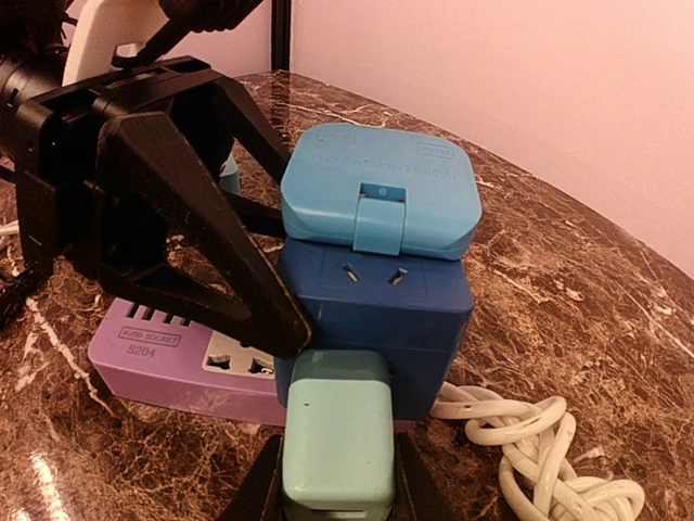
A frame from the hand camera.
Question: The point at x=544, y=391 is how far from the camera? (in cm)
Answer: 18.1

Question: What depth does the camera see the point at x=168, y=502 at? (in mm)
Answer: 127

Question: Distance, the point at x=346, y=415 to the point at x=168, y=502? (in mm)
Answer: 110

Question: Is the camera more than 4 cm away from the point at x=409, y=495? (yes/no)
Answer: yes

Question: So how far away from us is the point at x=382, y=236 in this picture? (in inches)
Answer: 4.0

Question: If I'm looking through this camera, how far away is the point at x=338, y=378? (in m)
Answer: 0.093

